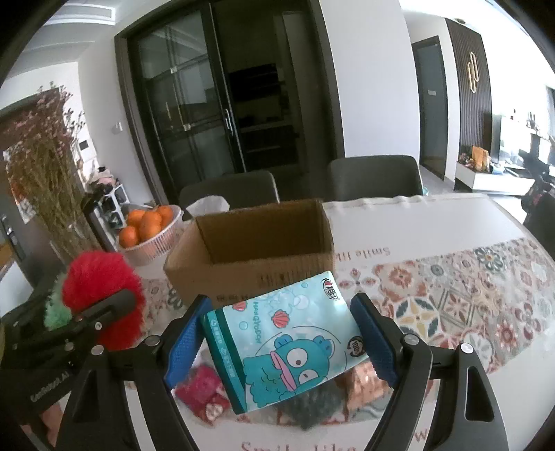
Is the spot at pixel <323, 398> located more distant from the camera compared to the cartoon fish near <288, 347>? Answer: yep
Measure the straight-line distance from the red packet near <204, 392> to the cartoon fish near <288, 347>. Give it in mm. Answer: 255 millimetres
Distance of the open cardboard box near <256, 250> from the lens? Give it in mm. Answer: 415 millimetres
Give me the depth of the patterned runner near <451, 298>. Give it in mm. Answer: 293 millimetres
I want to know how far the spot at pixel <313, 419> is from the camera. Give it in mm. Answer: 185 millimetres
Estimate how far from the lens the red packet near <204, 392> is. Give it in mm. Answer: 235 millimetres
